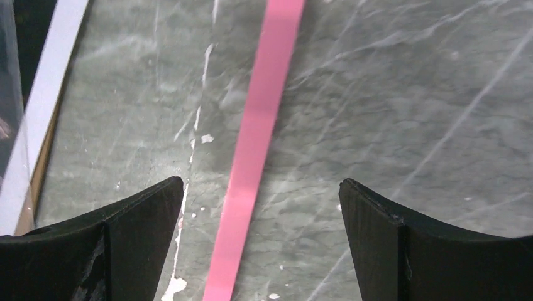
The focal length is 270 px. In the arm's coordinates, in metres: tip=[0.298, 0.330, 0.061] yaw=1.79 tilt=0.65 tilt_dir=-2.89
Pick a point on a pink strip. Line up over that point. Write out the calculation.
Pink strip: at (245, 175)
Going straight down, the gripper lands at: (265, 160)
Offset right in the image ≈ -0.015 m
Offset up in the image ≈ -0.011 m
Image right, in the arm's axes = (cos(yaw), sin(yaw)) = (cos(1.79), sin(1.79)) = (-0.217, 0.976)
Image up, in the arm's axes = (-sin(yaw), cos(yaw)) = (-0.976, -0.217)
Move = offset right × image right + offset up × image up = -0.015 × (-0.217, 0.976) + (-0.011) × (-0.976, -0.217) = (0.014, -0.012) m
New position = tip + move = (0.298, 0.330) + (0.014, -0.012) = (0.312, 0.318) m
Length of the move = √(0.014² + (-0.012)²) = 0.018 m
Already lined up (within 0.02 m)? 0.018 < 0.02, so yes
